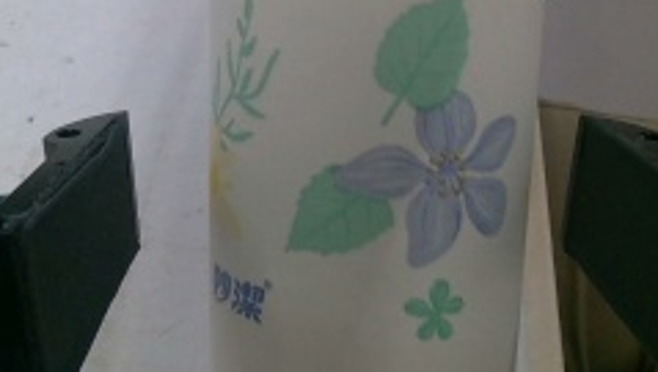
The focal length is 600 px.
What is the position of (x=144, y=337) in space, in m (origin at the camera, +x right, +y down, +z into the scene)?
(-0.063, 0.052, 0.205)

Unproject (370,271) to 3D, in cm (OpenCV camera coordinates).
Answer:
(0.6, 1.2, 8.5)

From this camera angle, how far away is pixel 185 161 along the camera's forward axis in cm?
23.5

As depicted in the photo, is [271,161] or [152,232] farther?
[152,232]

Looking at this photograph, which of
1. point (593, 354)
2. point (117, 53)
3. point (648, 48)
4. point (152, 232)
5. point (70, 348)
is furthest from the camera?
point (648, 48)

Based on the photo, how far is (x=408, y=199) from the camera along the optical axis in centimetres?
8.0

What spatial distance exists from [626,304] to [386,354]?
0.04m

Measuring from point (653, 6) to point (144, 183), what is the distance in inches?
44.83

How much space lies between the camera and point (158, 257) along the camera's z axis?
0.714ft

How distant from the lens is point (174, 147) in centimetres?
23.8

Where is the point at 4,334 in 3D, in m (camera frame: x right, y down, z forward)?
(-0.039, 0.018, 0.072)

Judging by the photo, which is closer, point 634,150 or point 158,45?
point 634,150

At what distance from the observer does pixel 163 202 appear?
0.23 meters

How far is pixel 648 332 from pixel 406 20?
0.05 m

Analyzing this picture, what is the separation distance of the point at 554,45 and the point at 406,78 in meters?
1.05

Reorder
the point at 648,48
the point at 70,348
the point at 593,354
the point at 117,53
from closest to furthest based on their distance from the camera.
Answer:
the point at 70,348, the point at 117,53, the point at 593,354, the point at 648,48

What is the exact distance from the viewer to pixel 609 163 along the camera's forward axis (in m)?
0.09

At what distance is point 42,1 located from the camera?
267 mm

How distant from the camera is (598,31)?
1.06m

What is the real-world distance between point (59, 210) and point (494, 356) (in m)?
0.07

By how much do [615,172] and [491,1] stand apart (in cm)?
3.2

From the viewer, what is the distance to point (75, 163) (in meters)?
0.09

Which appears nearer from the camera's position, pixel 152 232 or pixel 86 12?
pixel 152 232
